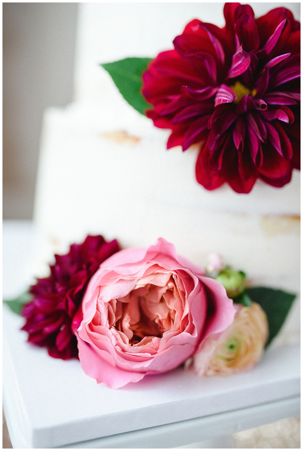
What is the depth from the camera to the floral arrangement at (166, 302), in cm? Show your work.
Edges: (49, 267), (256, 364)
Actual span across the line of sight ≈ 14.1 cm
Apparent span = √((256 − 49)² + (364 − 267)²) = 229 px
Focal length ≈ 440 px
Distance = focal length × actual span / apparent span = 440 × 14.1 / 229 = 27.1 cm
